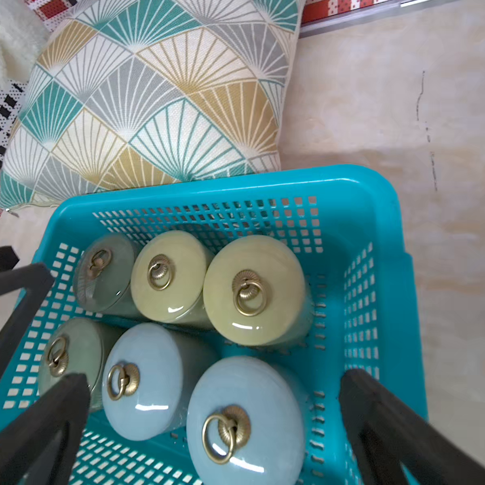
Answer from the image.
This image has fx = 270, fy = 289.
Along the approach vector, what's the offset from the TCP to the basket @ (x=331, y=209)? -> 14.1 cm
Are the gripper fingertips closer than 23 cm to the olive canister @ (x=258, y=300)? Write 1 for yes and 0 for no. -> 1
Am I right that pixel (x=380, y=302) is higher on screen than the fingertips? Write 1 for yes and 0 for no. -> 1
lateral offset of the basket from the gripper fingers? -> right 9.5 cm
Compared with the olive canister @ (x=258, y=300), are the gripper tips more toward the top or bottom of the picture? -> bottom
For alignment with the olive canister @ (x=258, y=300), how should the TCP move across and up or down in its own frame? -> right 3.4 cm, down 3.6 cm
